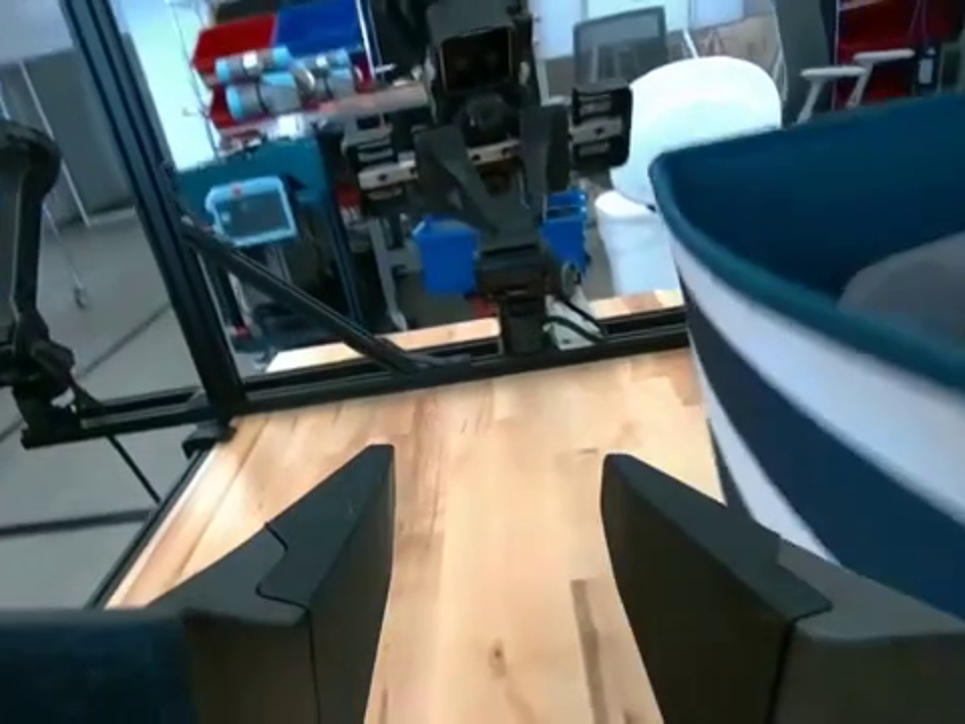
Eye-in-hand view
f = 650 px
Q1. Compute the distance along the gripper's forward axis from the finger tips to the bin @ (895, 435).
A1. ~45 millimeters.

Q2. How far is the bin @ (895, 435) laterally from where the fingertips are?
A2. 99 millimeters right.

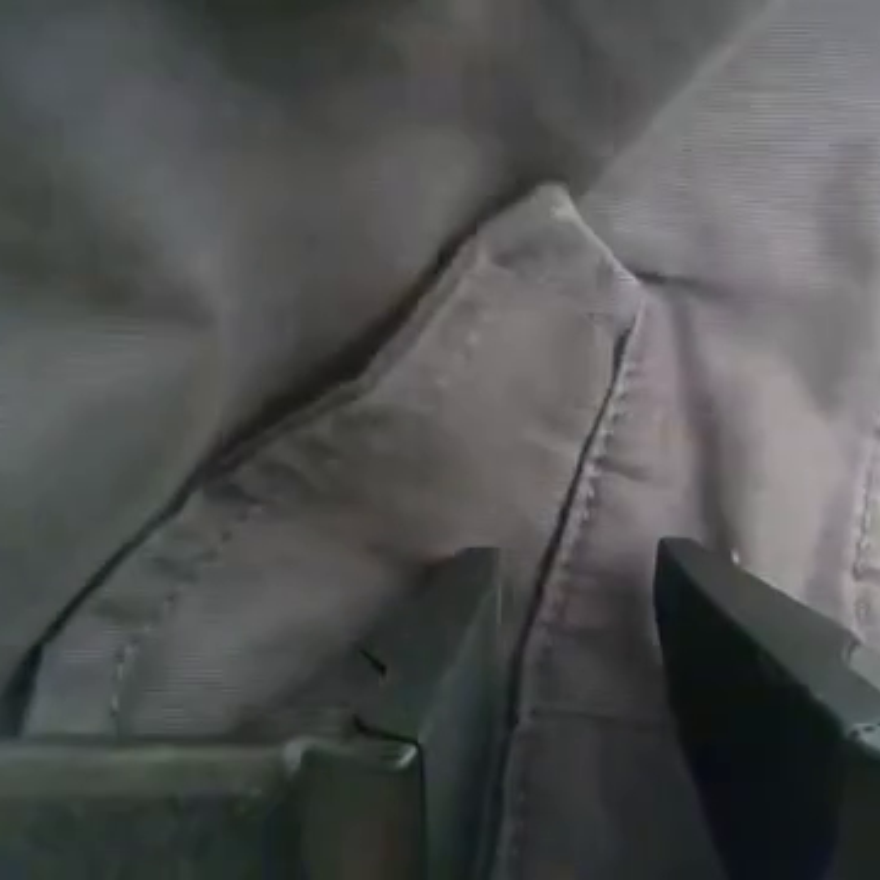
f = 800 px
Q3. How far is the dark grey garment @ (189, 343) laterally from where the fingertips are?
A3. 47 millimeters left.

